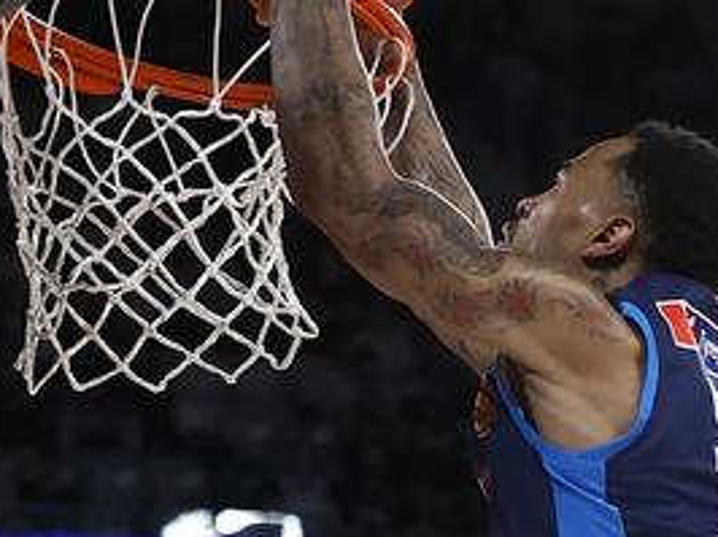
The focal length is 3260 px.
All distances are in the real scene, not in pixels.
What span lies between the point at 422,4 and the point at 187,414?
15.5ft

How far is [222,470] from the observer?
15.9m

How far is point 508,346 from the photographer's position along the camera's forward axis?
4370 millimetres

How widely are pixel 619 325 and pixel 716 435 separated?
211 mm

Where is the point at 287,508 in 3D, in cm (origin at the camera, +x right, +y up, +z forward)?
(-35, -116, 1573)

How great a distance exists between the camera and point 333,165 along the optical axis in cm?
464

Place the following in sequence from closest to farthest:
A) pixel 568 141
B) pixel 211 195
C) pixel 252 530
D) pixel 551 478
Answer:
pixel 551 478
pixel 211 195
pixel 252 530
pixel 568 141

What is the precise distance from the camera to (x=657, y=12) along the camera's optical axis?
20.9m

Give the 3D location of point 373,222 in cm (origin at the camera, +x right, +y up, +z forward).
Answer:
(2, 6, 458)

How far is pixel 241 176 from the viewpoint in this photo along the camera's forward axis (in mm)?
5548

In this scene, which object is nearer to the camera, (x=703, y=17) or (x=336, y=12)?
(x=336, y=12)

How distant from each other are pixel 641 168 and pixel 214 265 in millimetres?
1006

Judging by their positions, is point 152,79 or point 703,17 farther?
point 703,17

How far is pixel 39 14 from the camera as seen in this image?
5510mm

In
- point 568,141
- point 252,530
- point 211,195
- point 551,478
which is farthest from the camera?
point 568,141

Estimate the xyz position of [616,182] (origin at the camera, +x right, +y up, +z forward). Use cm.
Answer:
(36, 12, 455)

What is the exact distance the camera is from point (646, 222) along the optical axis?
453 cm

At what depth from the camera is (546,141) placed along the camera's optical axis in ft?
66.4

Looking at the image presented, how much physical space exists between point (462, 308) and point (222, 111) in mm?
1130

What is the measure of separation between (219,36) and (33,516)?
9342 mm

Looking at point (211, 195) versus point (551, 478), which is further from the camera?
point (211, 195)

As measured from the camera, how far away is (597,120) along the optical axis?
20.4m

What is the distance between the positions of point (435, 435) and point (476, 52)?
13.6 feet
